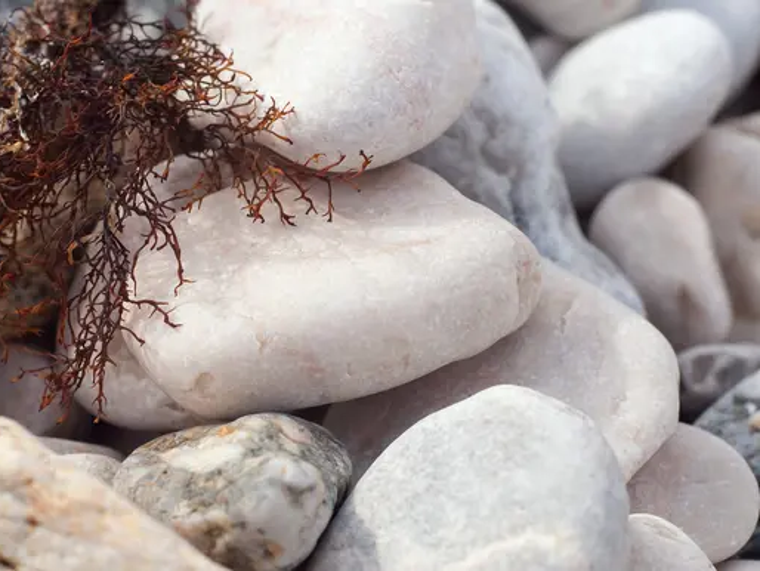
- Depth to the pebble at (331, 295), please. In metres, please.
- Roughly 0.234 metres.
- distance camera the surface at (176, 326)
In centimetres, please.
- Roughly 23.7 centimetres.
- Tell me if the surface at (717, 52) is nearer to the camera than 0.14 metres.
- No.
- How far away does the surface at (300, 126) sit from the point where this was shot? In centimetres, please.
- Roughly 24.8 centimetres.
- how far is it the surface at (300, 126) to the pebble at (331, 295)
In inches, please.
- Roughly 1.3 inches.
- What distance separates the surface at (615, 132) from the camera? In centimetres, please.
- Roughly 32.9 centimetres.
